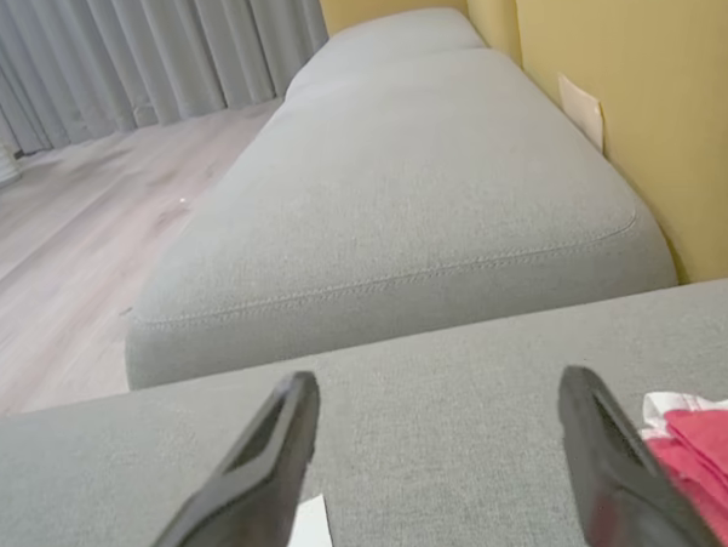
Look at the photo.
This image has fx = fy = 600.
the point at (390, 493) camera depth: 257 millimetres
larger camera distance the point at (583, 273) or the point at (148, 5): the point at (148, 5)
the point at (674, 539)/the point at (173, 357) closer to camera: the point at (674, 539)
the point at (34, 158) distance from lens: 3741 millimetres
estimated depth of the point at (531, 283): 537 millimetres
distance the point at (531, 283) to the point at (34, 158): 3859 millimetres
